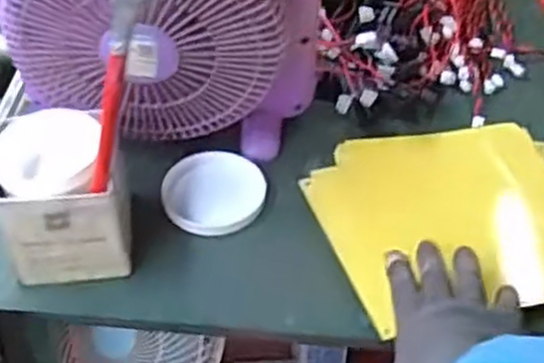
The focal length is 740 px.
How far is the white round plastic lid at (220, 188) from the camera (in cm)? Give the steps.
Edges: (160, 192), (267, 192)
Physical size ≈ 10.6 cm
Size in the image = 267 - 160 = 107 px
Distance from the camera = focal length * physical size / size in the image = 740 * 10.6 / 107 = 73.3 cm
